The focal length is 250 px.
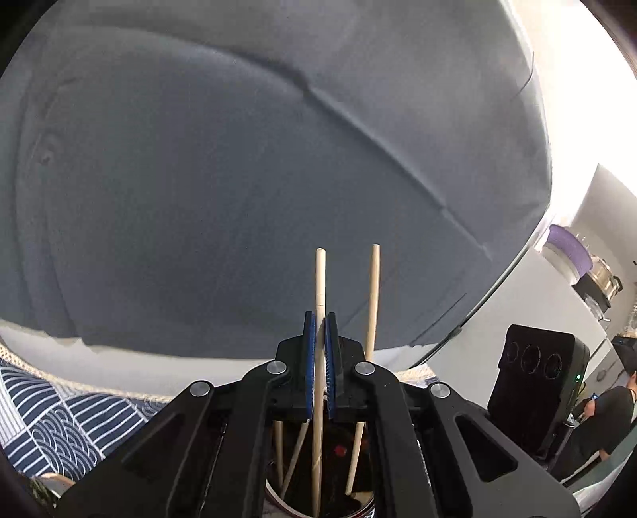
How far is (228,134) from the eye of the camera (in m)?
0.128

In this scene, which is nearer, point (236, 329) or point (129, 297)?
point (129, 297)

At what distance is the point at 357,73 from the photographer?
0.420 feet

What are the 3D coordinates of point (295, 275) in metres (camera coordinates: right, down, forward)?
(-0.021, 0.015, 0.234)

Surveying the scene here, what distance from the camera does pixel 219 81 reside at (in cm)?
10.4

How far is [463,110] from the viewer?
176 millimetres

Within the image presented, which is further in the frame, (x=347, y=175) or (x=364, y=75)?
(x=347, y=175)

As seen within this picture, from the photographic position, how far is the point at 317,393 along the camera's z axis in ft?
0.384

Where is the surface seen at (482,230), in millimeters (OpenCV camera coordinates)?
(279, -48, 344)

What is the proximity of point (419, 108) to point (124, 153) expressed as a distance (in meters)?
0.219

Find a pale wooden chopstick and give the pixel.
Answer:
[319, 279]

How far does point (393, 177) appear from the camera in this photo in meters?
0.200

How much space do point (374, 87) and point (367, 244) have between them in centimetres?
15.1

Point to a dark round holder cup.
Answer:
(274, 492)

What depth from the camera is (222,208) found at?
16.0 centimetres

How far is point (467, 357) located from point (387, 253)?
28.70 inches

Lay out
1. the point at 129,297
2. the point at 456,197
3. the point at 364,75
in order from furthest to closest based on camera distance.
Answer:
the point at 456,197 > the point at 129,297 > the point at 364,75

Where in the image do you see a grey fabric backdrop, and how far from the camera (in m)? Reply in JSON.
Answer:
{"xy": [238, 179], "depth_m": 0.151}

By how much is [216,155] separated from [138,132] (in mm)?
55

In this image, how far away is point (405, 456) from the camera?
0.134 feet
